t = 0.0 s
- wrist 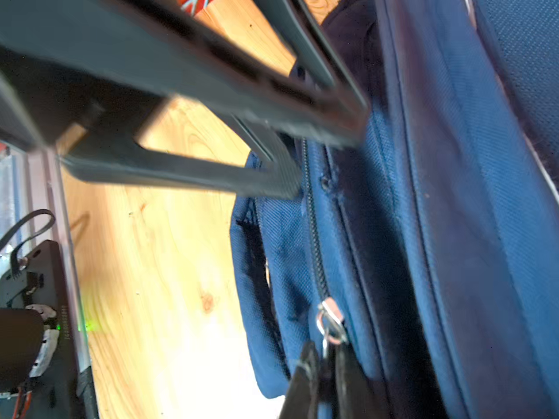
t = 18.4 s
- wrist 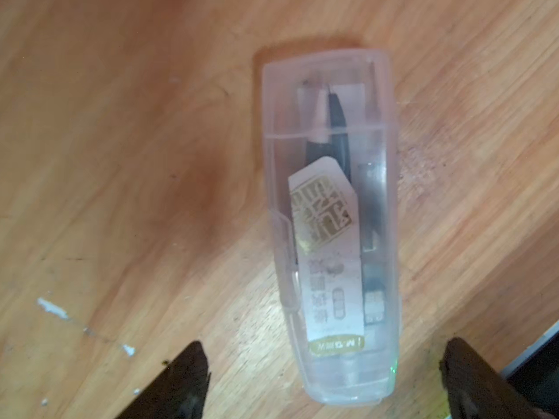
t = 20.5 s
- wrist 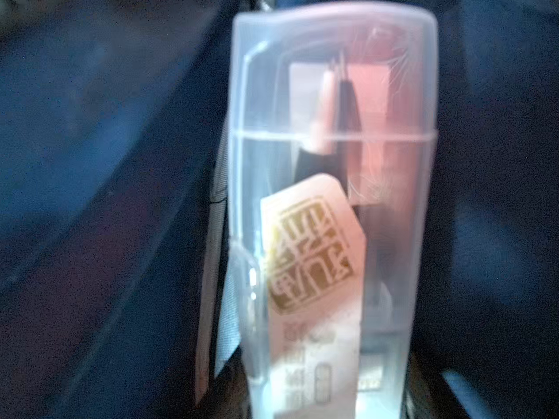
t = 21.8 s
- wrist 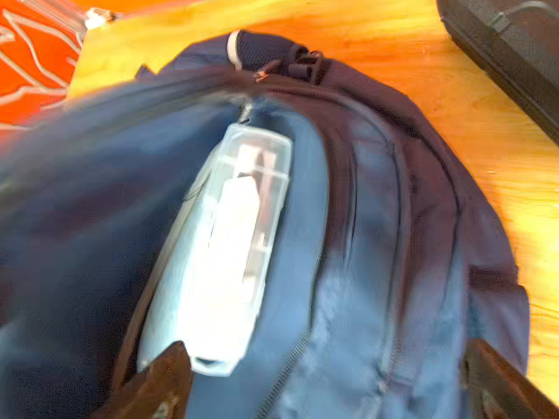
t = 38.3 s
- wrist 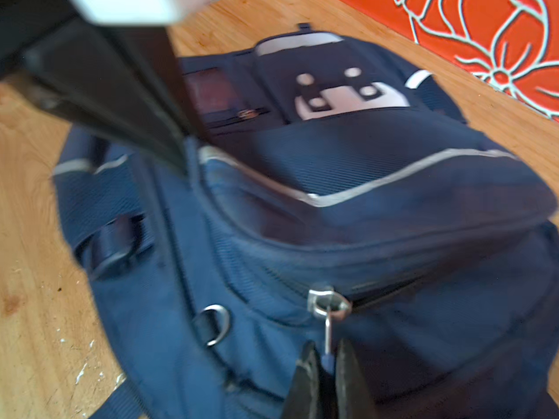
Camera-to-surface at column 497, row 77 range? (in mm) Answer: 410
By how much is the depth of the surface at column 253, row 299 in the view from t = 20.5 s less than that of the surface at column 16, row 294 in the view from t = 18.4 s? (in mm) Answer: 54
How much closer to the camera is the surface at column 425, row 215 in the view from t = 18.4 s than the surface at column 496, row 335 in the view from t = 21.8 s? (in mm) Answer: 45
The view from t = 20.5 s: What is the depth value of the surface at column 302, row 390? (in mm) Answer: 85
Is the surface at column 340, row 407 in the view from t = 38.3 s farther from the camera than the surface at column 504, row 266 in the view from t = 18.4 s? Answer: no
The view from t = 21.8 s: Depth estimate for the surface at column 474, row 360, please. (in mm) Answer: 85
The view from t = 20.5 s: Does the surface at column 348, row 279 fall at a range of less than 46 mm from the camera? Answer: no
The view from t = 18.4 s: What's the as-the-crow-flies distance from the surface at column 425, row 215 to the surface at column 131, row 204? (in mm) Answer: 116
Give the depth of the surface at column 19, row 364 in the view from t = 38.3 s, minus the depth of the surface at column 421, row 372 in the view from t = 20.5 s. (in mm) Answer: 189
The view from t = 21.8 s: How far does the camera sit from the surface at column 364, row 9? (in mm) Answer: 302
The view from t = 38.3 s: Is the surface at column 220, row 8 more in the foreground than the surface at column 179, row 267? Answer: no
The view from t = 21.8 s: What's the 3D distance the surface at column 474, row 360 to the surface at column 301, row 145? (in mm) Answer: 134
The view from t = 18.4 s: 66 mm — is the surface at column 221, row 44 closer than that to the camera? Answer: no
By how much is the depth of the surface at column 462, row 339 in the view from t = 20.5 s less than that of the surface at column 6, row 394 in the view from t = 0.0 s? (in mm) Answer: 225
